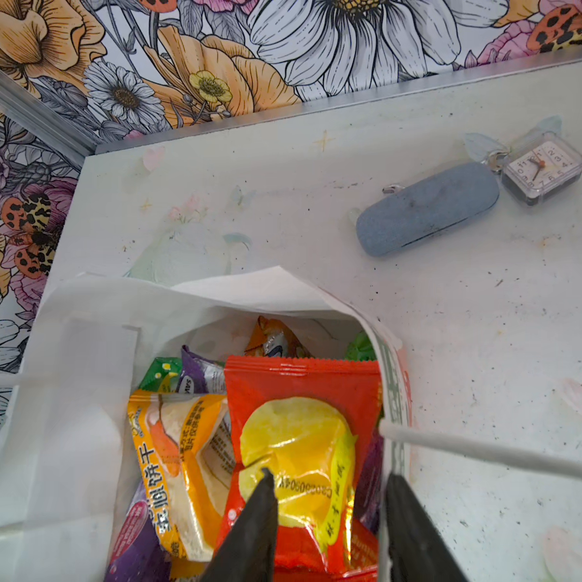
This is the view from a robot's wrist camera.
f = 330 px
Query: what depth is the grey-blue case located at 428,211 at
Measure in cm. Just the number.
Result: 35.8
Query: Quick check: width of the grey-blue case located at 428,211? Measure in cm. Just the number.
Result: 6.0
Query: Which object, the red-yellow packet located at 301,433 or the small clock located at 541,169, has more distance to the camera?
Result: small clock
